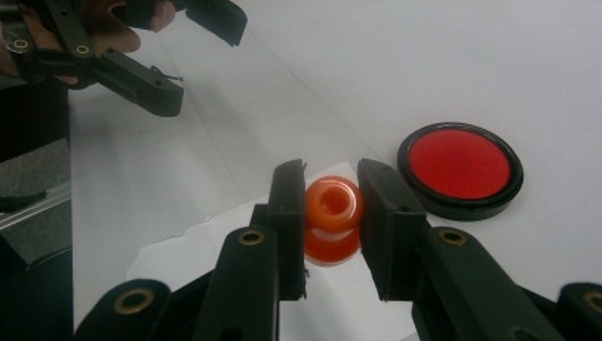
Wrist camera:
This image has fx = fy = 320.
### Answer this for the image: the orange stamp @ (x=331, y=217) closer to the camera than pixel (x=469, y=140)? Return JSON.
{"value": true}

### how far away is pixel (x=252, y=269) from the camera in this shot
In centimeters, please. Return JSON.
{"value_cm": 6.1}

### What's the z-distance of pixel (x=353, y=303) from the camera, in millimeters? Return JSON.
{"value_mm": 157}

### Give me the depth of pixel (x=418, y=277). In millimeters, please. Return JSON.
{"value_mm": 75}

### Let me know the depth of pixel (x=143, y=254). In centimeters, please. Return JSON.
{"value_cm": 19.1}

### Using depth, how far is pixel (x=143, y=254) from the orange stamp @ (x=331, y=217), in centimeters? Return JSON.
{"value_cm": 14.7}

